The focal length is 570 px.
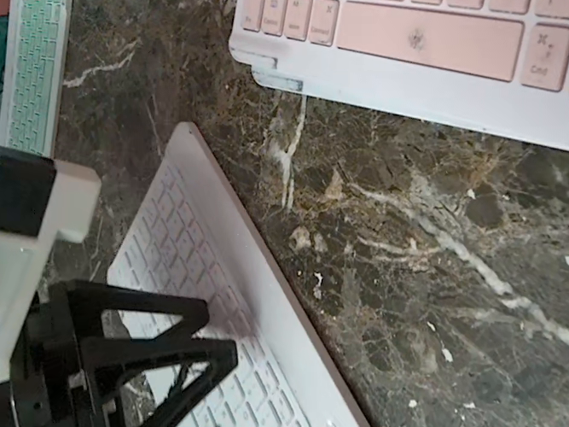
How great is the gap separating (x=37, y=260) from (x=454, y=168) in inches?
7.34

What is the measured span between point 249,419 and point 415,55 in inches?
8.88

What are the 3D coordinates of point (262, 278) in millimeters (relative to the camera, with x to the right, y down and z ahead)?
(-11, 32, 333)

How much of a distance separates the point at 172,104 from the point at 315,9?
19.6 centimetres

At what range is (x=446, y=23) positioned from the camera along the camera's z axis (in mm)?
186

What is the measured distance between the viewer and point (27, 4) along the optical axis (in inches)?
23.79

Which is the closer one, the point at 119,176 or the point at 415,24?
the point at 415,24

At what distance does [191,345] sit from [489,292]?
5.86 inches

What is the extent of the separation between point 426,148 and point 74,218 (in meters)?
0.162

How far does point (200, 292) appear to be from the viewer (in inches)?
14.90

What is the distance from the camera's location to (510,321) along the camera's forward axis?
0.736 feet

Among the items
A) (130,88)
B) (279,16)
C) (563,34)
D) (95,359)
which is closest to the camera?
(563,34)

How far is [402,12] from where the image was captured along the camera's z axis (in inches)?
7.86

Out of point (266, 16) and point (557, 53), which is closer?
point (557, 53)

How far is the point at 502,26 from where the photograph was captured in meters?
0.171

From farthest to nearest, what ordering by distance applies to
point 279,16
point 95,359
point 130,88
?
point 130,88 → point 95,359 → point 279,16

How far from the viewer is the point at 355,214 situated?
0.928 feet

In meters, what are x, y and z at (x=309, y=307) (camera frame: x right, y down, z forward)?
(0.014, 0.044, 0.309)

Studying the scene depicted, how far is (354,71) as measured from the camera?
0.724 feet

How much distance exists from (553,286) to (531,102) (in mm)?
74

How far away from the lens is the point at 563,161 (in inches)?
7.99

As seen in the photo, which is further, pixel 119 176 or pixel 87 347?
pixel 119 176

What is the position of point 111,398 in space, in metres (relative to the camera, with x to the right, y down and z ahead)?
(-0.075, 0.074, 0.277)
